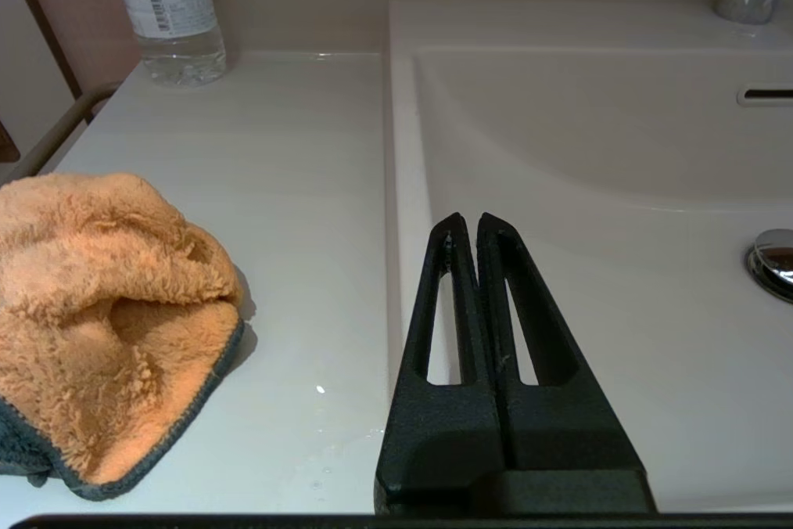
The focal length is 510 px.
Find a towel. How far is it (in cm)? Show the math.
Position in the image: (94, 318)
Opposite edges: (46, 476), (150, 185)
Apparent span = sqrt((150 - 46)^2 + (476 - 185)^2) = 309 px
Physical span: about 12.5 cm
Depth = focal length * physical span / apparent span = 510 * 12.5 / 309 = 20.6 cm
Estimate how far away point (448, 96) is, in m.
0.374
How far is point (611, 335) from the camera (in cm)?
32.3
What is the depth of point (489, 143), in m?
0.403
